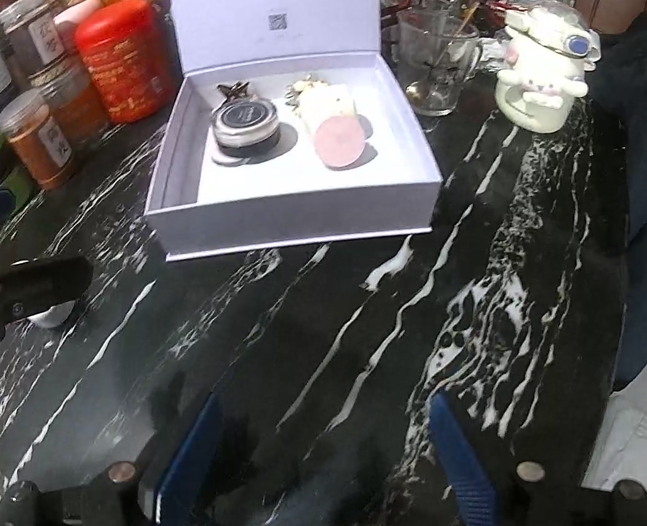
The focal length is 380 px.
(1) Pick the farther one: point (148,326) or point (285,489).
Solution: point (148,326)
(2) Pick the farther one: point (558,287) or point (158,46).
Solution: point (158,46)
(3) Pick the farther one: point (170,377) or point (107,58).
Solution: point (107,58)
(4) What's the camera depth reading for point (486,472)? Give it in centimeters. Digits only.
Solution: 6.9
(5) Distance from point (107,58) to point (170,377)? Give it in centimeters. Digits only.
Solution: 36.4
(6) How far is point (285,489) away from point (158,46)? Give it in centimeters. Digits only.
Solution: 48.5
